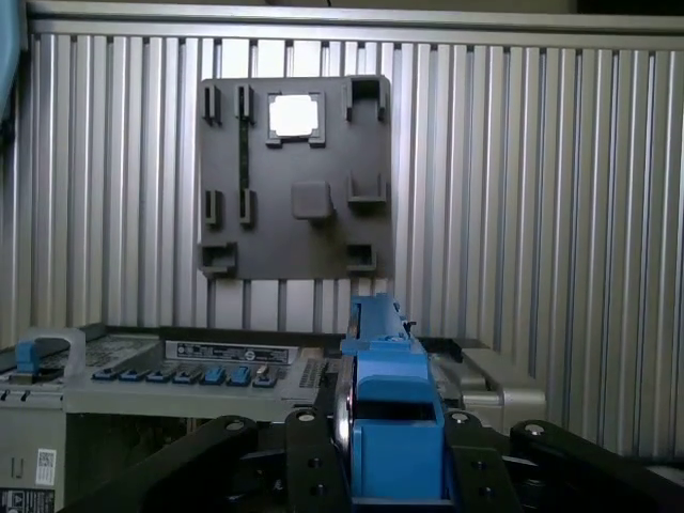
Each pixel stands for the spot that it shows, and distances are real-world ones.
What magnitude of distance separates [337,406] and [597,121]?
49.1 centimetres

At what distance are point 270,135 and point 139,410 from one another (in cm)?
29.1

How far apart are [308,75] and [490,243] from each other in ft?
0.89

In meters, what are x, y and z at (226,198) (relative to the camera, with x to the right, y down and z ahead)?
(-0.124, -0.069, 0.455)

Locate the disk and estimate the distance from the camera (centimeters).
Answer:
[390, 364], 11.7 centimeters

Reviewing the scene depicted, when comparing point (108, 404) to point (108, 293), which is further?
point (108, 293)

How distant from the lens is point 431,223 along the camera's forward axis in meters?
0.46

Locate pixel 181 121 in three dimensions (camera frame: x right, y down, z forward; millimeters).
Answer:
(-177, -156, 464)

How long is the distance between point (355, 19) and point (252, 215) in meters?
0.24

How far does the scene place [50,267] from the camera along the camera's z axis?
46.3cm

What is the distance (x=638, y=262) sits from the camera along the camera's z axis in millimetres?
459

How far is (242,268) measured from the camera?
45.6 centimetres

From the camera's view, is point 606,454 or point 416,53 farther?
point 416,53

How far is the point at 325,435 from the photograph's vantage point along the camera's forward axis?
10.2 cm

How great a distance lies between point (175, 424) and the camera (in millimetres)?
445

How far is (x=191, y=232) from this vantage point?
46.2 centimetres

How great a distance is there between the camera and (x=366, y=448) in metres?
0.10

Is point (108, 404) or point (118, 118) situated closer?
point (108, 404)
